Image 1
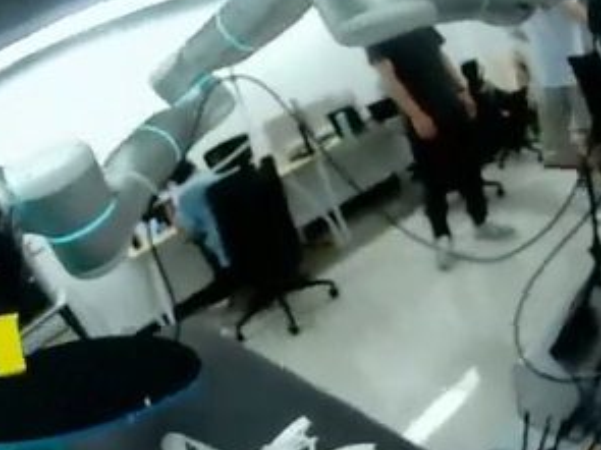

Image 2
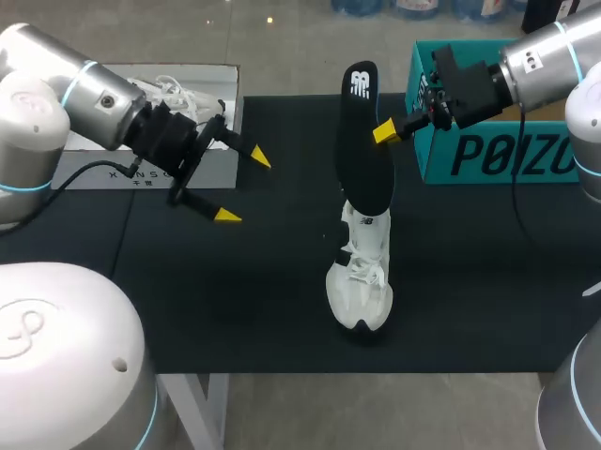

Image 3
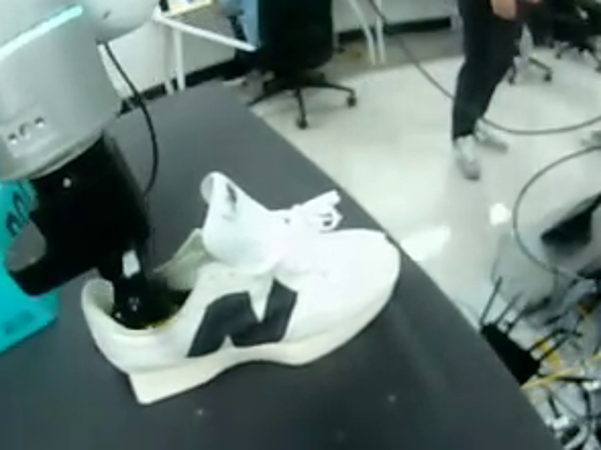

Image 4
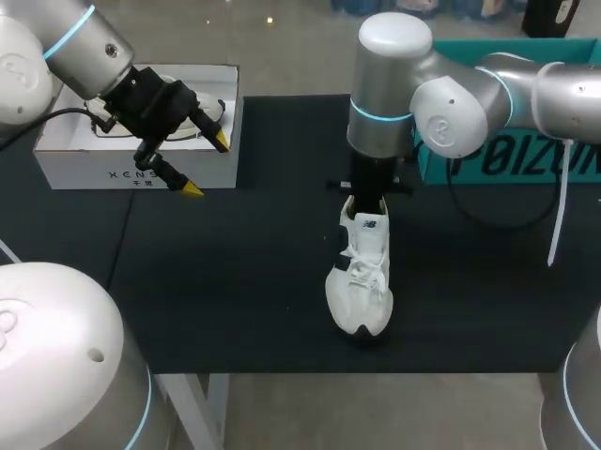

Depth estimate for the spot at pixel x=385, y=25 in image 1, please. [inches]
18.4 in
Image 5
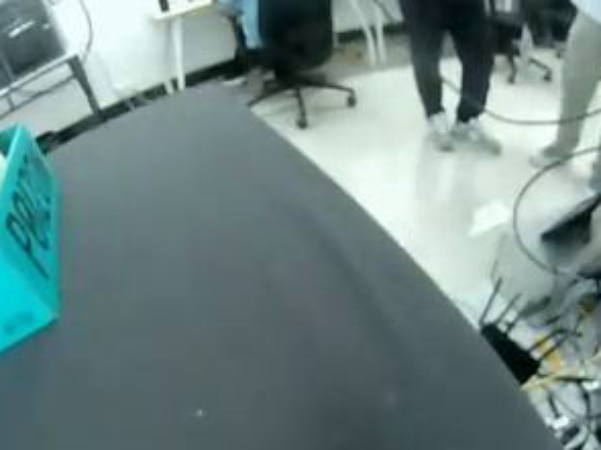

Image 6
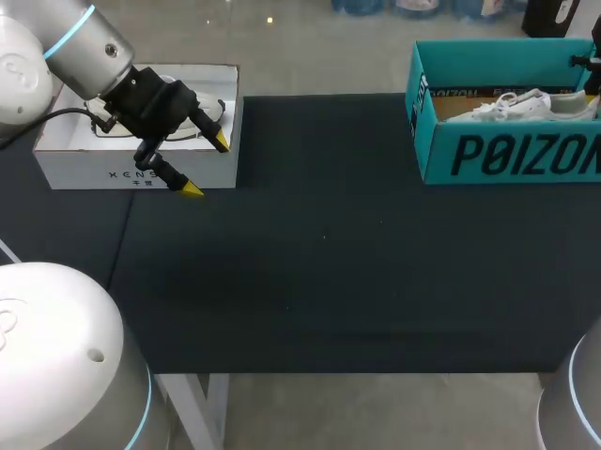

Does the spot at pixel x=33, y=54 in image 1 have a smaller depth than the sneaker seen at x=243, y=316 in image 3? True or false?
false
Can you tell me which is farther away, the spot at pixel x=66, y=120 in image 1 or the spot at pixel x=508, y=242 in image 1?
the spot at pixel x=66, y=120 in image 1
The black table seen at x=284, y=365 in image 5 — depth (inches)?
14.9 in
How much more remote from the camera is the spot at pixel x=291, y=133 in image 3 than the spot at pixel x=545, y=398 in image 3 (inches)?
56.9 in
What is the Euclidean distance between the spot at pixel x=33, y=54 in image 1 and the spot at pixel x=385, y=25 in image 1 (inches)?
130.2 in
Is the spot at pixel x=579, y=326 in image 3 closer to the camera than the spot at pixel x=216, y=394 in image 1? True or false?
false
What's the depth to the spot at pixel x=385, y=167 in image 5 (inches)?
78.0 in
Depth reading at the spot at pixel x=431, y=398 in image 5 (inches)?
13.1 in
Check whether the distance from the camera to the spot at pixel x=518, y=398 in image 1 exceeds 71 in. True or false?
false
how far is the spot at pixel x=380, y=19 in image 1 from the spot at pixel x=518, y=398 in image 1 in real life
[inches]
38.3 in
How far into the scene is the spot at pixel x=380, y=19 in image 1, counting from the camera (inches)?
18.1 in
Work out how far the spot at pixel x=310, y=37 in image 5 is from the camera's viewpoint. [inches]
86.4 in
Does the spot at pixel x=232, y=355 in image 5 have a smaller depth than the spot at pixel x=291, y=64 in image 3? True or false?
true
